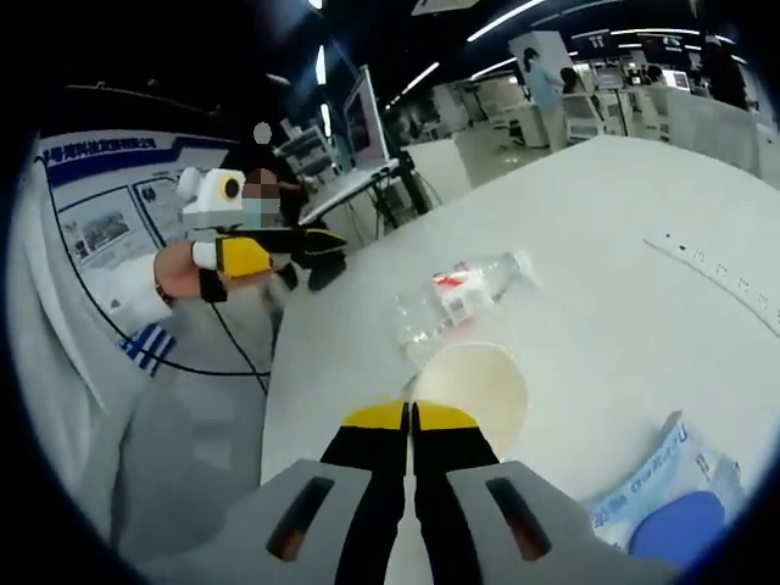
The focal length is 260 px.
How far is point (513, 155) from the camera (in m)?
3.396
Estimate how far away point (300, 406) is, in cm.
28.5
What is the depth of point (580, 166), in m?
0.487
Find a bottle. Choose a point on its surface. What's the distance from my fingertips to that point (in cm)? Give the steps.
Where the fingertips would meet: pixel (425, 389), depth ~ 12.8 cm
Bottle: pixel (458, 293), depth ~ 26.1 cm
Forward = object depth - fingertip depth = 26.1 - 12.8 = 13.3 cm
Right of the fingertips ~ 4.5 cm
Down from the fingertips ~ -4.6 cm
Straight-line distance = sqrt(forward**2 + right**2 + down**2) = sqrt(13.3**2 + 4.5**2 + (-4.6)**2) = 14.8 cm
